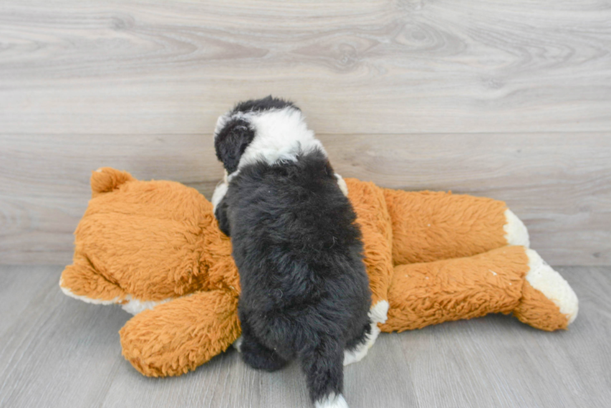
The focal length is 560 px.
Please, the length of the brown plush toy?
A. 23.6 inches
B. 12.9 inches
A
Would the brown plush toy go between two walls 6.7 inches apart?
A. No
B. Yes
A
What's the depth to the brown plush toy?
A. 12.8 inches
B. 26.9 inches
B
